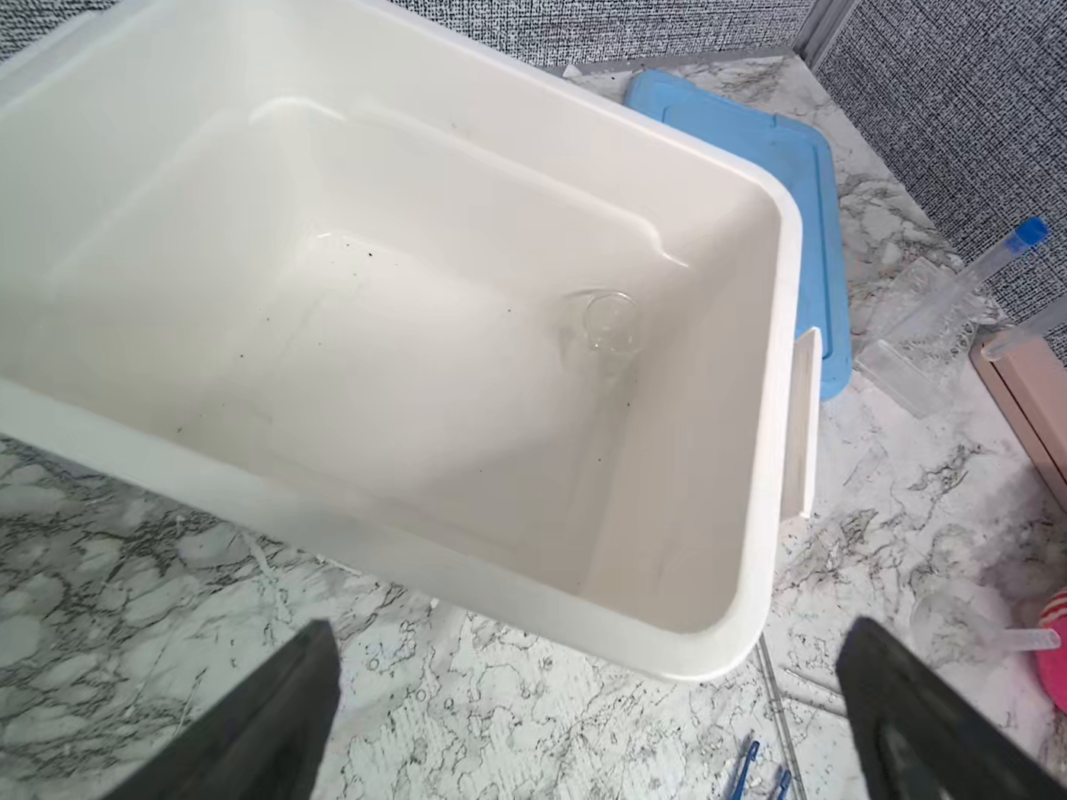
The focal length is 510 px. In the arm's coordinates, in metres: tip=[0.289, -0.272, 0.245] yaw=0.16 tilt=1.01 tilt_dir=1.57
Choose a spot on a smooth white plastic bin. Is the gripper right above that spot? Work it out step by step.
Smooth white plastic bin: at (238, 252)
Spot straight below the gripper: (481, 668)
Error right in the picture: about -0.172 m
Error up in the picture: about 0.210 m
Picture right, in the arm's axes = (cos(yaw), sin(yaw)) = (cos(0.16), sin(0.16)) = (0.987, 0.159)
Picture up, in the arm's axes = (-sin(yaw), cos(yaw)) = (-0.159, 0.987)
Move = error right * picture right + error up * picture up = -0.172 * (0.987, 0.159) + 0.210 * (-0.159, 0.987) = (-0.203, 0.180) m
Goal = tip + move = (0.289, -0.272) + (-0.203, 0.180) = (0.086, -0.092) m
Length of the move = sqrt((-0.203)^2 + 0.180^2) = 0.271 m
Lined up (within 0.02 m)? 0.271 >= 0.02, so no
